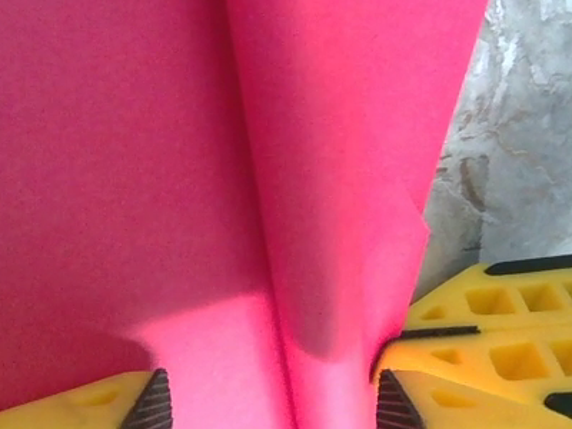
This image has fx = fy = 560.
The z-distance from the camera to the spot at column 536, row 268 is 150 millimetres.
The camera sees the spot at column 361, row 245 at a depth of 103 millimetres.
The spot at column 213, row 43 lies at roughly 76 millimetres from the camera.
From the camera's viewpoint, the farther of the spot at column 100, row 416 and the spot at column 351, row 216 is the spot at column 351, row 216.
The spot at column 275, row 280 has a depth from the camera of 99 millimetres.
